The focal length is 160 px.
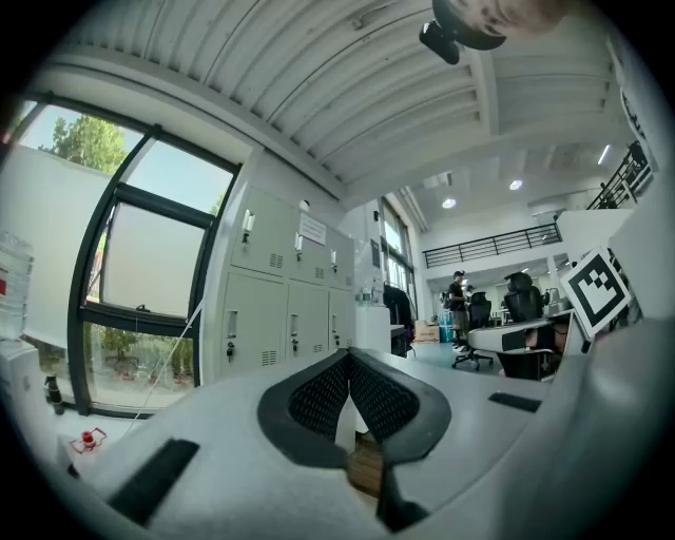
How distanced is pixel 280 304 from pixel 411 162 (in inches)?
71.30

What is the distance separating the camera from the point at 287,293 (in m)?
0.751

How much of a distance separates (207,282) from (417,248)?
6157 mm

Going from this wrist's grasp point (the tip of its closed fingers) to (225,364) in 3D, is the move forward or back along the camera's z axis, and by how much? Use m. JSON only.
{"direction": "forward", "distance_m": 0.354}

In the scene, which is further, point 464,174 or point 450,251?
point 450,251

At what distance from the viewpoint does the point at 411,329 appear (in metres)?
2.799

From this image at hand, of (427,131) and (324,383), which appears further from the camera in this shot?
(427,131)

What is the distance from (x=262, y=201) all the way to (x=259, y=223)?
11.8cm

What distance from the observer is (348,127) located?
125.0 centimetres

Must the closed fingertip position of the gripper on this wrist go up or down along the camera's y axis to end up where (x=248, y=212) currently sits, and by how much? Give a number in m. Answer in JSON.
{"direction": "up", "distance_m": 0.320}

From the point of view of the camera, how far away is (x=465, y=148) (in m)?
1.081

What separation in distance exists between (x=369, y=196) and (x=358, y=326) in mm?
1556

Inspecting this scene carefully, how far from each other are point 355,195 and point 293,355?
1842 millimetres

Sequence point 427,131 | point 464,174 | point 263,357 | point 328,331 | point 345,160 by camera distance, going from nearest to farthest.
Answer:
point 263,357 < point 328,331 < point 427,131 < point 345,160 < point 464,174

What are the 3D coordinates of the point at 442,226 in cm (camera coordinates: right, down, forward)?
(403.0, -178.9, 570.0)

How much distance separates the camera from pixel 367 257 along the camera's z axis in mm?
1871

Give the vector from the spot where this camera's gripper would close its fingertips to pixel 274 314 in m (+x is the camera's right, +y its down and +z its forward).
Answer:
(-0.313, 0.148, 0.565)

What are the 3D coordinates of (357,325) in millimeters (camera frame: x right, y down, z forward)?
(112, 421, 1180)

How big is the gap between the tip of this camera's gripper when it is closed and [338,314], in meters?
0.932

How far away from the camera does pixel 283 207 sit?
808mm

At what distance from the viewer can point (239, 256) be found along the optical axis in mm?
596

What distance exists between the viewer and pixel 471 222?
4950mm

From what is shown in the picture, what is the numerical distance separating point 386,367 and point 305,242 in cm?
88.2

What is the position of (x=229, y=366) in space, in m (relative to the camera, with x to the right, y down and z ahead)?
(-0.426, 0.363, 0.473)

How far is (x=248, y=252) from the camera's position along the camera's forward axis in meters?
0.627

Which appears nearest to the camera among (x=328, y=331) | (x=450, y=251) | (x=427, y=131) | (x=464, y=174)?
(x=328, y=331)

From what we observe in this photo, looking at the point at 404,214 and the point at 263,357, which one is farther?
the point at 404,214
